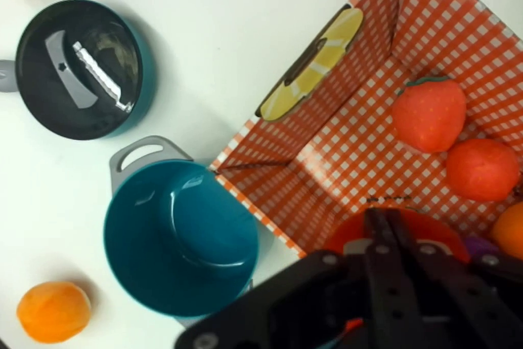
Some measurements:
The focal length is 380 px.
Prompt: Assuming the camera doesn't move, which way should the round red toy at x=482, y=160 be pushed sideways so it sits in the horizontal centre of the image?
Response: left

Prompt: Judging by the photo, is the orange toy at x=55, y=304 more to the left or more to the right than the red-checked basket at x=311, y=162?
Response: left

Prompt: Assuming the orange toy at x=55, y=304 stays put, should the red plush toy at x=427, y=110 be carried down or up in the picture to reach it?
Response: down

